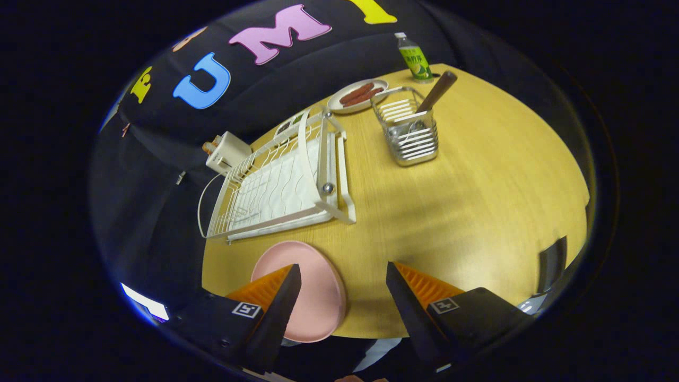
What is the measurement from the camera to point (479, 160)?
201 millimetres

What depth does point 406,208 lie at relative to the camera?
0.771 feet

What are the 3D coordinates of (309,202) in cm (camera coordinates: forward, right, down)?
(32.6, -6.7, 1.1)

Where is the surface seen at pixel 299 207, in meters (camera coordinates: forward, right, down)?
(0.338, -0.090, 0.021)

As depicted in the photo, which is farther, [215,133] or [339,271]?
[215,133]

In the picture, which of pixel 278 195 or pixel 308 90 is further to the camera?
pixel 308 90

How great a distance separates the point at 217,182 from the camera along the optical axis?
88.4 cm

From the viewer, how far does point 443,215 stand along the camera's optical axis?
0.201 meters

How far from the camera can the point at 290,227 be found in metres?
0.314

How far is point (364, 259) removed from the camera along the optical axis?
0.748 feet

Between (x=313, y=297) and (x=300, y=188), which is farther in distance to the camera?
(x=300, y=188)

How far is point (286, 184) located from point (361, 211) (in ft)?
0.744

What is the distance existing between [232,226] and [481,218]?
61.1cm

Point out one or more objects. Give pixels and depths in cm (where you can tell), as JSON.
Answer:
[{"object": "metal wire basket", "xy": [408, 130]}, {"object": "empty white dish rack", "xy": [280, 183], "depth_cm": 42.5}]

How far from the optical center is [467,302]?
57 millimetres

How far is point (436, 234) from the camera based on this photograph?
0.637ft

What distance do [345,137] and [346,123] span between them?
80mm

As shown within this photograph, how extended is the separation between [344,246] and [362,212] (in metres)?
0.067
